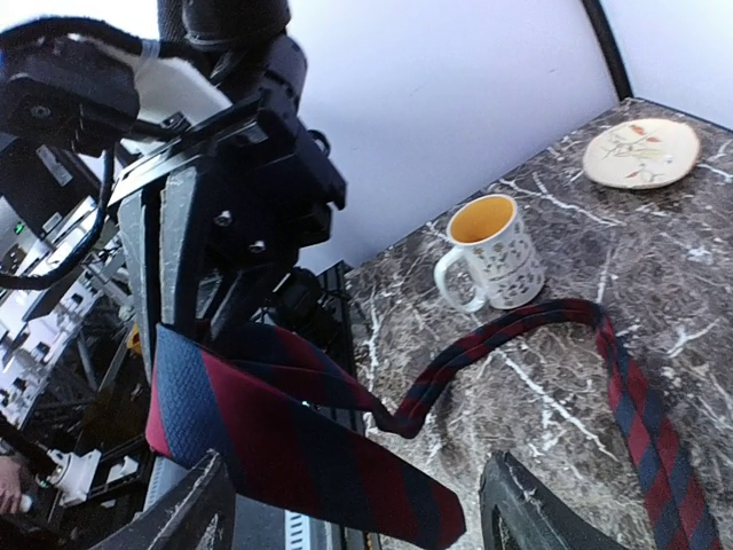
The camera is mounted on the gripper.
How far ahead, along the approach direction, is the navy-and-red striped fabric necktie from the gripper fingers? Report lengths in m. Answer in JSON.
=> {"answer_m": 0.017}
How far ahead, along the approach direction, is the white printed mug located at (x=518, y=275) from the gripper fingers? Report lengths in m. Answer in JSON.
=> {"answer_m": 0.322}
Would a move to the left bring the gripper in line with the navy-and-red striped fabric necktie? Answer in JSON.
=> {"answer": true}
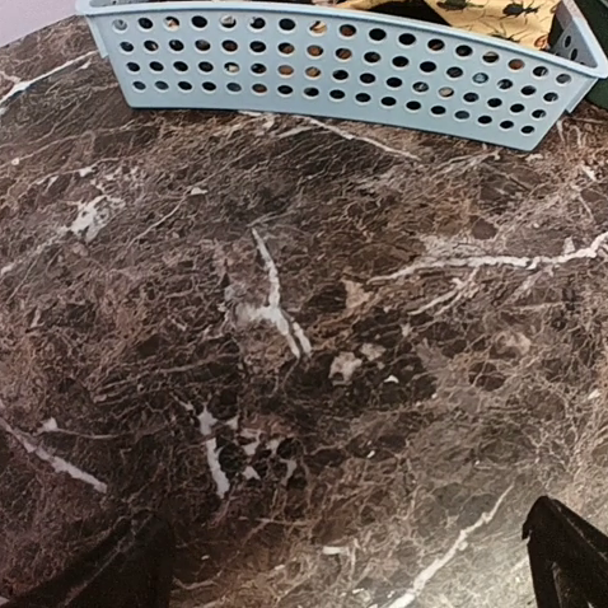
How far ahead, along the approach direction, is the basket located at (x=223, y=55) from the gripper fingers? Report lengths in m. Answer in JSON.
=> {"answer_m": 0.173}
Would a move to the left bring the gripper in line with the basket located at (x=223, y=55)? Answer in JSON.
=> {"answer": true}
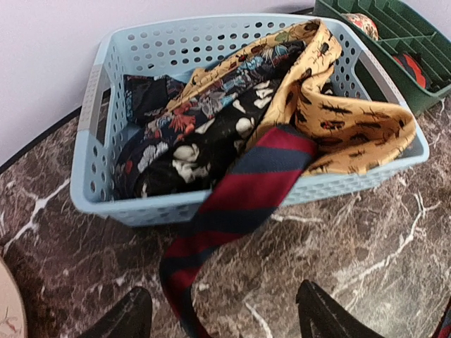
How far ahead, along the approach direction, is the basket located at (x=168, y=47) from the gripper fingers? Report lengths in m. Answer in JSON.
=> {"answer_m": 0.232}
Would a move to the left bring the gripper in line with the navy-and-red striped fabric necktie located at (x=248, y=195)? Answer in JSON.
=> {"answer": false}
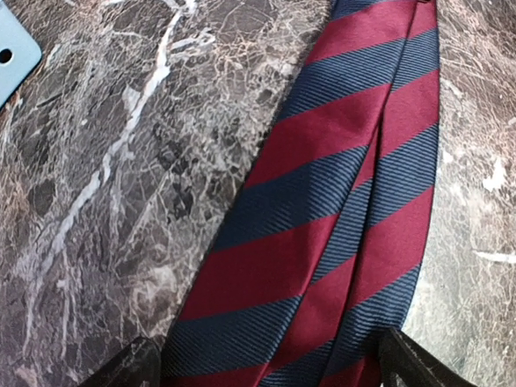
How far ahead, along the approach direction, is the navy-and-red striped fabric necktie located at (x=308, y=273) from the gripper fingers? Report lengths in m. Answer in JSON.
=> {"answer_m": 0.013}
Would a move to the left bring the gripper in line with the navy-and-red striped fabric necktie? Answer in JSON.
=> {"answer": false}
